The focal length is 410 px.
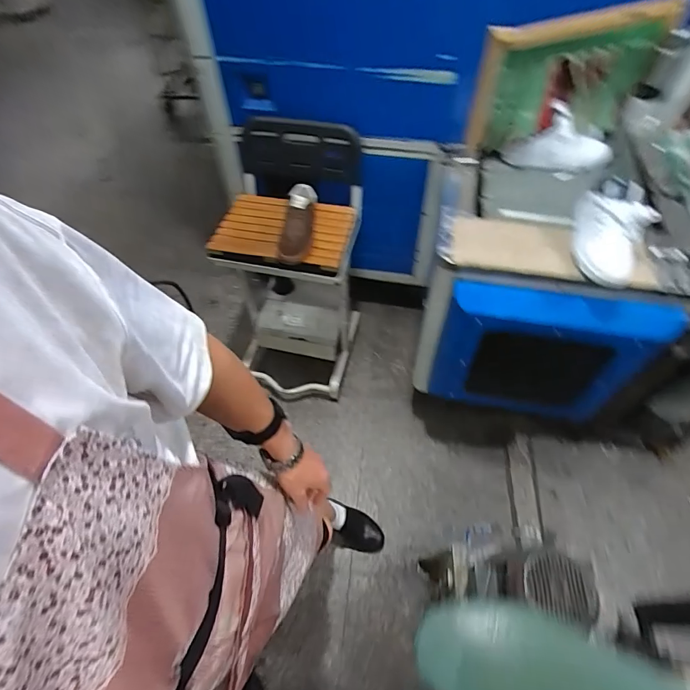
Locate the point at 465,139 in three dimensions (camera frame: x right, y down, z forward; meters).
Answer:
(0.367, -0.628, 1.259)

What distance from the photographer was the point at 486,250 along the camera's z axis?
3.089 feet

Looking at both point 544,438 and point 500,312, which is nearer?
point 500,312

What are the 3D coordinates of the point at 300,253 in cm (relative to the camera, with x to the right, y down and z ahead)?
(-11.8, -24.5, 110.5)

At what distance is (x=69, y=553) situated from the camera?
0.204 meters

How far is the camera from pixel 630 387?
4.279 ft

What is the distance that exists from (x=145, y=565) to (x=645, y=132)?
1.613 metres

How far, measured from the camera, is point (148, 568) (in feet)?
0.871

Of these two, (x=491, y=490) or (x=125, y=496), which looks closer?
(x=125, y=496)

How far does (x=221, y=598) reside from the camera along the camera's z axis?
1.322ft

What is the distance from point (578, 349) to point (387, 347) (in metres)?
0.830

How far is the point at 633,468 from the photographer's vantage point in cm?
141.0

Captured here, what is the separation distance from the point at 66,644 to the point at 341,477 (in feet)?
4.156

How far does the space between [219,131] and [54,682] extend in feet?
4.797

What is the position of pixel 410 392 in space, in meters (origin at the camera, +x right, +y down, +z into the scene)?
(0.256, 0.186, 1.620)

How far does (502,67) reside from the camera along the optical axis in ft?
3.332

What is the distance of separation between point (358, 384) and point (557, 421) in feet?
2.374

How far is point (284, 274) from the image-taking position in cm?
116.5

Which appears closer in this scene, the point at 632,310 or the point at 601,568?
the point at 632,310

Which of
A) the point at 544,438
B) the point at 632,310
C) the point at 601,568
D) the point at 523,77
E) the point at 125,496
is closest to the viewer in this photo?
the point at 125,496

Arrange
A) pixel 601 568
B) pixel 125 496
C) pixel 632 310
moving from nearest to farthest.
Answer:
pixel 125 496 → pixel 632 310 → pixel 601 568

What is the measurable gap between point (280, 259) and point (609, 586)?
1.359 meters

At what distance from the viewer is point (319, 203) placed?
1.272 meters
